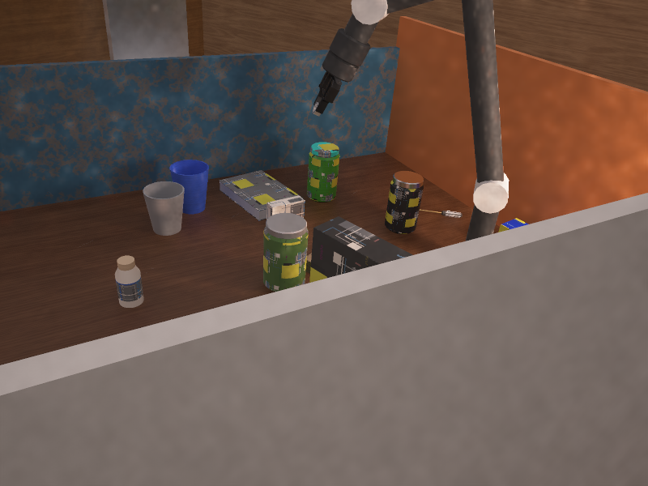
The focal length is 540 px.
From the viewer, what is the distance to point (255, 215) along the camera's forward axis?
131.7cm

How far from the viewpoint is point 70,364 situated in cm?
25.5

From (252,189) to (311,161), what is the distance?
170mm

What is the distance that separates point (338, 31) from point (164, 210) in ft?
1.725

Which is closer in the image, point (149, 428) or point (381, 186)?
point (149, 428)

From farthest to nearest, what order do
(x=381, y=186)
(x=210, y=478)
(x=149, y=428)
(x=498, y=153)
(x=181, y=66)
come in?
(x=381, y=186), (x=181, y=66), (x=498, y=153), (x=210, y=478), (x=149, y=428)

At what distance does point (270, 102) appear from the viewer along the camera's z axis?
1458 mm

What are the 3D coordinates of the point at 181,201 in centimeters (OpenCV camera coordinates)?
(-31.8, -9.3, 119.3)

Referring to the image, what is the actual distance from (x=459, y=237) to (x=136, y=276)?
75.5 cm

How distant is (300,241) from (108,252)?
43.8cm

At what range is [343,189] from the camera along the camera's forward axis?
1492 mm

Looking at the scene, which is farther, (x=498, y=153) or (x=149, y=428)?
(x=498, y=153)

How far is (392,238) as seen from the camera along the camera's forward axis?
128.3cm

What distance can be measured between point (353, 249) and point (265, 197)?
56.3cm

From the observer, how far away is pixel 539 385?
518mm

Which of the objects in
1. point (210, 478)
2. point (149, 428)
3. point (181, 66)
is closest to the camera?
point (149, 428)

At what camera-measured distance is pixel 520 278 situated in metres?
0.403

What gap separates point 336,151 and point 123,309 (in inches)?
25.40

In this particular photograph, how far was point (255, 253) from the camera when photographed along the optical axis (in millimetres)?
1183

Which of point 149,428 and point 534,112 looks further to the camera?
point 534,112

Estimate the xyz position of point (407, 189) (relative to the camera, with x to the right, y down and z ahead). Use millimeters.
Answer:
(192, -122, 1238)

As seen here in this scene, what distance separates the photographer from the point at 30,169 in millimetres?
1243

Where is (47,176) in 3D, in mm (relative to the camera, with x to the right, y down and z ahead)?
(-655, -158, 1269)
